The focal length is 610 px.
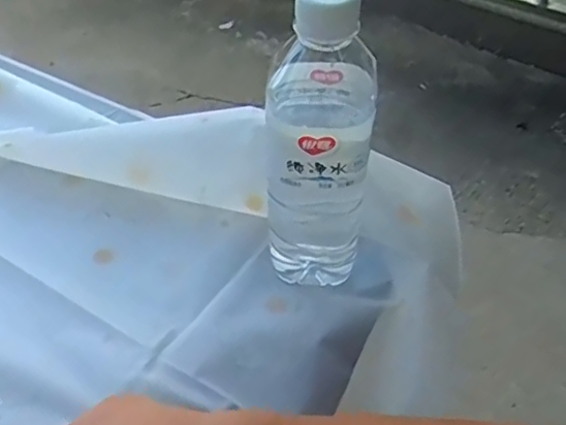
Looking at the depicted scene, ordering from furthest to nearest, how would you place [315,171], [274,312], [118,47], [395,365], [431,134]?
[118,47]
[431,134]
[395,365]
[274,312]
[315,171]

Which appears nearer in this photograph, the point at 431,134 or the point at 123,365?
the point at 123,365

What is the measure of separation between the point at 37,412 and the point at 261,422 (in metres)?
0.150

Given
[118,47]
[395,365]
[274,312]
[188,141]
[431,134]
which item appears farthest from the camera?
[118,47]

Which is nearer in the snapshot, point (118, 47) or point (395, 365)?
point (395, 365)

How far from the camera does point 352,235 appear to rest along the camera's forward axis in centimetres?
42.6

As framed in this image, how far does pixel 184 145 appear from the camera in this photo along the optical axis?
46.4 cm

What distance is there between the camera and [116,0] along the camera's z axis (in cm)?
188.8

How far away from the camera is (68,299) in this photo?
412mm

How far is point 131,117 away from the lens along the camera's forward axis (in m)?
0.548

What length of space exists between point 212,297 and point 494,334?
0.711 metres

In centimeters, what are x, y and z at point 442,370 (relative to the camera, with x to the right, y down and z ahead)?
(25.5, 25.3, 98.4)

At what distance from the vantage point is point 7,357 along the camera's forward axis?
0.393 meters

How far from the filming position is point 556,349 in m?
0.988

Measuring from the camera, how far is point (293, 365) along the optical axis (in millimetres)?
382

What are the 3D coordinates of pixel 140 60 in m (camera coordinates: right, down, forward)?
(-0.391, -0.419, 1.656)

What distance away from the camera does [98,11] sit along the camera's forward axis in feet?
5.893

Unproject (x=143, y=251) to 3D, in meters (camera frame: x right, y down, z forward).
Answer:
(-0.104, 0.029, 0.452)

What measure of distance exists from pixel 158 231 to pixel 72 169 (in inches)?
3.66

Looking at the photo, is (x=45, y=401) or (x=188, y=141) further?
(x=188, y=141)

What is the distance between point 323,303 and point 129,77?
3.898 feet

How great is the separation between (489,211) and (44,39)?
125.1cm

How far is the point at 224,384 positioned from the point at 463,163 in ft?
3.895
